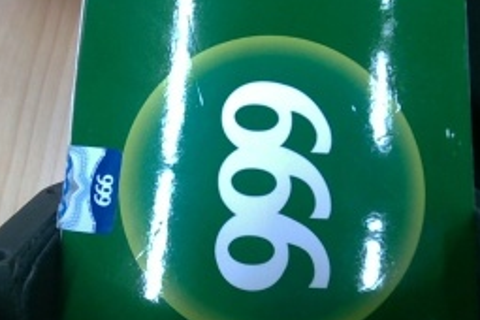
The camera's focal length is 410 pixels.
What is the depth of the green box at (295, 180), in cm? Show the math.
Actual span ≈ 7.5 cm
Endpoints: (67, 179), (470, 181)
Span in pixels = √((470 − 67)² + (181 − 179)²) = 403 px
Depth = focal length × actual span / span in pixels = 410 × 7.5 / 403 = 7.6 cm
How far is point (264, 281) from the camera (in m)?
0.073
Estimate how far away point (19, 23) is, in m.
0.273
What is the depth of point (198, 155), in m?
0.075
